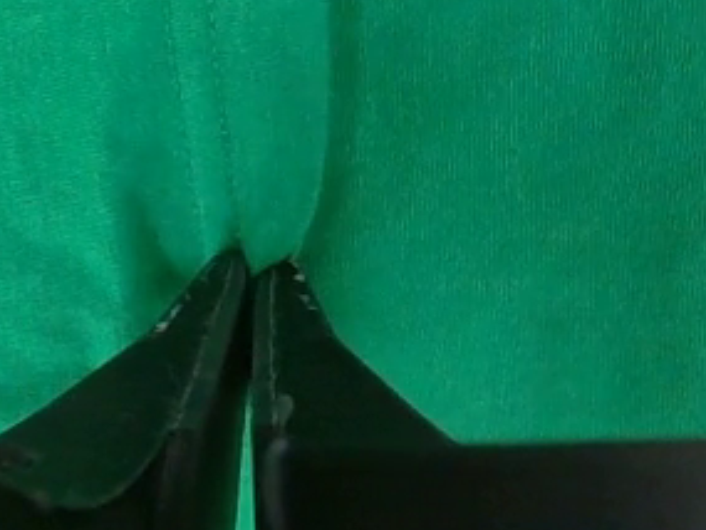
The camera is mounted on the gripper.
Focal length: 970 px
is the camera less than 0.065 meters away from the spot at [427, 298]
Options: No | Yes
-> No
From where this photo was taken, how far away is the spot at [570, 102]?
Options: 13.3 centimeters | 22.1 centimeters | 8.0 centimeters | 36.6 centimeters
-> 13.3 centimeters
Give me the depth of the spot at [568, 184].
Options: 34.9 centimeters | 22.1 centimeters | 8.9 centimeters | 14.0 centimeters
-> 14.0 centimeters
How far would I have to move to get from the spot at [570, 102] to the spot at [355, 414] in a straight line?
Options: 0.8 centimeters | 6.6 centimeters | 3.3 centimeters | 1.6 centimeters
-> 6.6 centimeters
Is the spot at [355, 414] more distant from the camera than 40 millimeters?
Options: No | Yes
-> Yes
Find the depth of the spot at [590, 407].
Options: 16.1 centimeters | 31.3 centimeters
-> 16.1 centimeters
